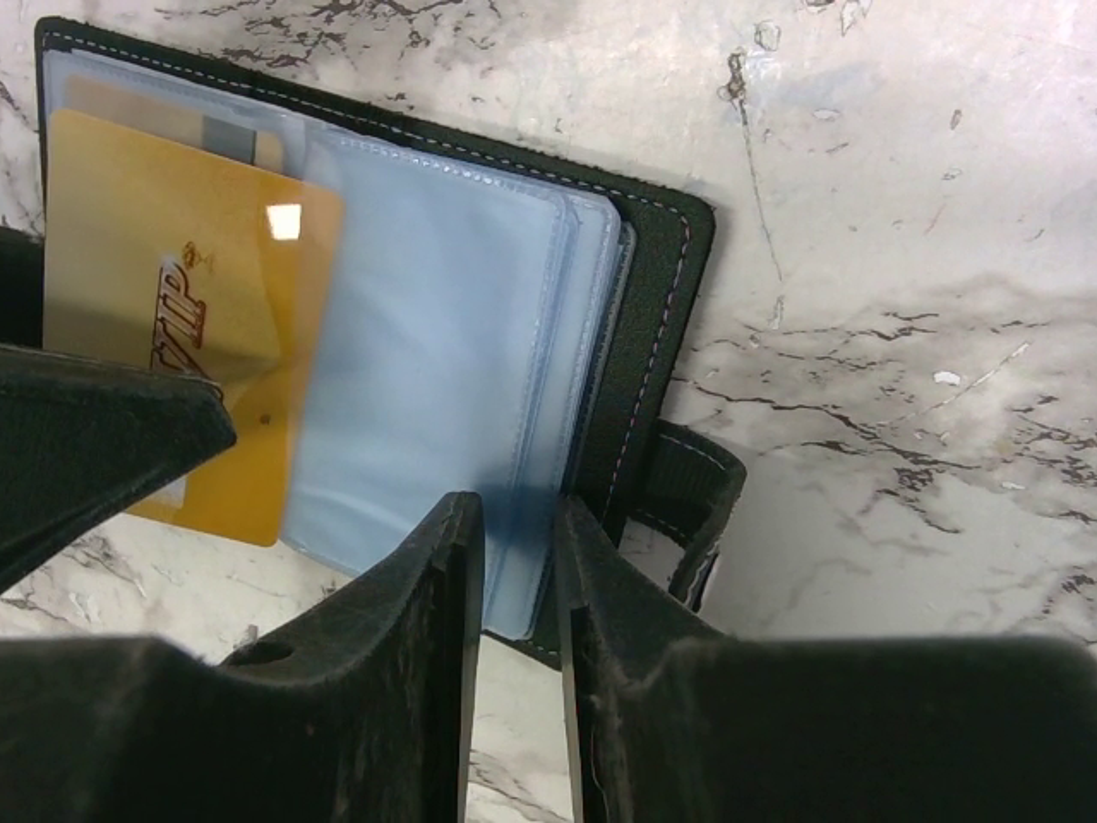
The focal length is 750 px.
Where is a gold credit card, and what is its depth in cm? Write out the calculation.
Location: (192, 239)
Edge pixels: (46, 302), (314, 357)
Span in pixels = √((314 - 46)² + (357 - 302)²) = 274 px
Real span ≈ 5.5 cm
Depth = focal length × real span / span in pixels = 750 × 5.5 / 274 = 15.1 cm
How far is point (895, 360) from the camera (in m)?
0.121
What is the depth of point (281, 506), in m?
0.169
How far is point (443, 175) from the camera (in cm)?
13.3
